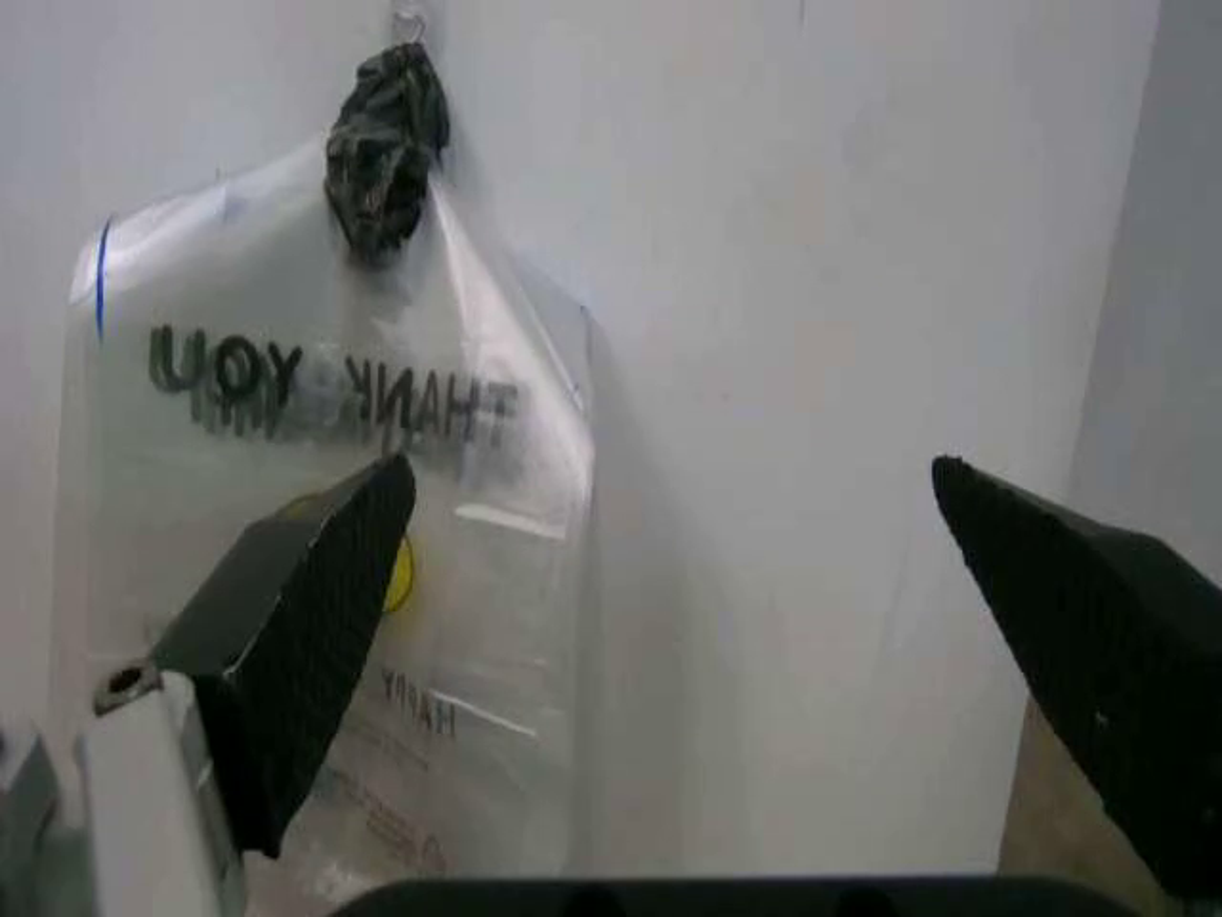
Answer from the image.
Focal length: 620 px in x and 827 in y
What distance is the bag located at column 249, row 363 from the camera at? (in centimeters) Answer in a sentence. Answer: In camera coordinates, the bag located at column 249, row 363 has a depth of 40.4 centimeters.
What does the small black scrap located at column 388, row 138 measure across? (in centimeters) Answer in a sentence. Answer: The small black scrap located at column 388, row 138 has a width of 6.9 centimeters.
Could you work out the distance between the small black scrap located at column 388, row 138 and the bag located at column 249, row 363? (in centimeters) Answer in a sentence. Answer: The 3D distance between the small black scrap located at column 388, row 138 and the bag located at column 249, row 363 comes to 14.3 centimeters.
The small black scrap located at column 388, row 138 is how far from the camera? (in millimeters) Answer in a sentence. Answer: The camera sees the small black scrap located at column 388, row 138 at a depth of 391 millimeters.
